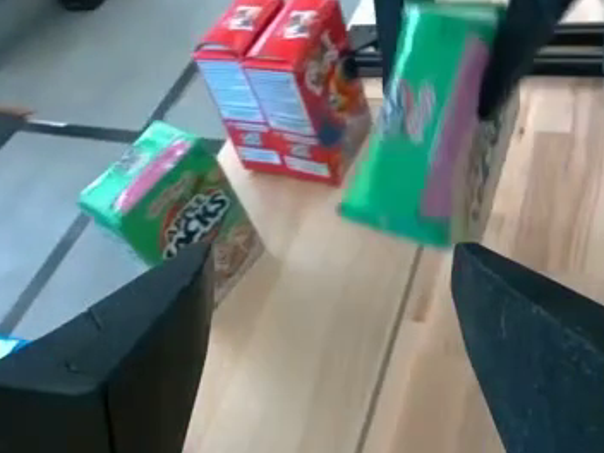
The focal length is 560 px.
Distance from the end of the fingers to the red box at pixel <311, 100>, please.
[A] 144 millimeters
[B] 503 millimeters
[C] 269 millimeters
[C]
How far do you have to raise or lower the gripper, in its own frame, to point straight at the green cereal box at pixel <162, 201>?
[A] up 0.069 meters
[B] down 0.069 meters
[B]
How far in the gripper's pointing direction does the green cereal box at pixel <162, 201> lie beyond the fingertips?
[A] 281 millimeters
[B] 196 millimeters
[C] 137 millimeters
[B]
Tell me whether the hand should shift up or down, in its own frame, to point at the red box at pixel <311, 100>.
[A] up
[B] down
[B]
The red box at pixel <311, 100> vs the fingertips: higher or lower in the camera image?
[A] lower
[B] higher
[B]
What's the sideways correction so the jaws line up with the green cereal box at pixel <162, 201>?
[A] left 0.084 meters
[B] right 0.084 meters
[A]
